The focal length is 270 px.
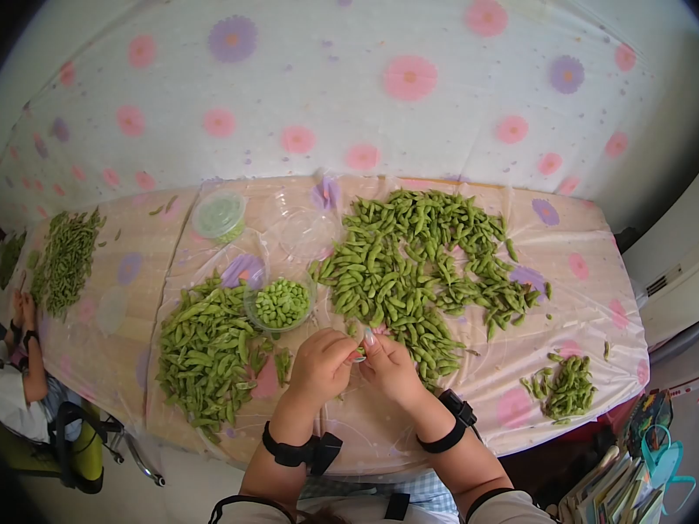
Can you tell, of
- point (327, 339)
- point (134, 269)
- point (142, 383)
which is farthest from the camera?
point (134, 269)

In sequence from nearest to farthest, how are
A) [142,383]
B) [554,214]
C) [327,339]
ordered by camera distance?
[327,339] → [142,383] → [554,214]

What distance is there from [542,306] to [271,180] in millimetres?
670

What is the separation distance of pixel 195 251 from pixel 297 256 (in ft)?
0.757

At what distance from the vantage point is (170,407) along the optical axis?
0.349 m

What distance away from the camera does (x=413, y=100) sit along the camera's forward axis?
426mm

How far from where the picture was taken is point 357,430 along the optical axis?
0.346 m

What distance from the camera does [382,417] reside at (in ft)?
1.176

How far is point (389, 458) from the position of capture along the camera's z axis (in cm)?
32.4

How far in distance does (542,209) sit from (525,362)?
16.52 inches

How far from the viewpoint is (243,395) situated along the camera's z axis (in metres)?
0.372

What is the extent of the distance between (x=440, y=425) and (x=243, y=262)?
43.7 cm

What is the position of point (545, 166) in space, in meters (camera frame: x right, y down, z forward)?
(0.495, -0.245, 0.516)

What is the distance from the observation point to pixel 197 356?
37.0cm

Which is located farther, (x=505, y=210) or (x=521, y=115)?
(x=505, y=210)

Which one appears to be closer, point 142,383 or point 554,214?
point 142,383

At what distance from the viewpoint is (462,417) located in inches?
11.83

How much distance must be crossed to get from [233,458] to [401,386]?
31.7 centimetres

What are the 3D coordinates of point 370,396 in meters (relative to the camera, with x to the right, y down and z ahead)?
(0.030, 0.209, 0.381)

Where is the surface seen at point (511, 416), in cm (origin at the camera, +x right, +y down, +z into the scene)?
(27.5, 27.0, 34.5)

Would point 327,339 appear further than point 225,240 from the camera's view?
No

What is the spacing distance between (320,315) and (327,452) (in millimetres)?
222

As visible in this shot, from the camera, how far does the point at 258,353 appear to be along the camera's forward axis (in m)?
0.412
